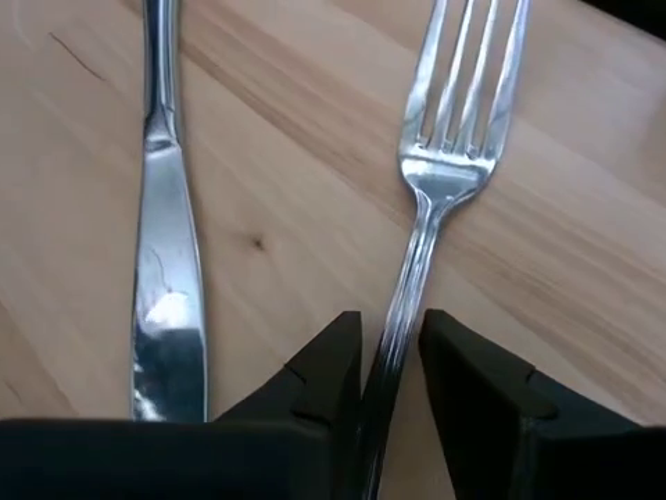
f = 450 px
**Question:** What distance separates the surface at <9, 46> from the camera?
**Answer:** The range from the camera to the surface at <9, 46> is 13.2 cm.

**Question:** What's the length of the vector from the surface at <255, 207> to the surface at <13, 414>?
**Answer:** The surface at <13, 414> lies at a distance from the surface at <255, 207> of about 6.8 cm.

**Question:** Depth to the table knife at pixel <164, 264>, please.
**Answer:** From where the picture was taken, the table knife at pixel <164, 264> is about 10.0 cm away.

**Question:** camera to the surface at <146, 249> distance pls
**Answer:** The photo places the surface at <146, 249> at a depth of 10.1 cm.

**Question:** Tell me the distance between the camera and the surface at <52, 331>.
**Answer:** The surface at <52, 331> appears at a camera distance of 9.9 cm.

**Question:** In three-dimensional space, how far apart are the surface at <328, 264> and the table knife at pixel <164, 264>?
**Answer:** Taking depth into account, the surface at <328, 264> and the table knife at pixel <164, 264> are 3.7 cm apart.

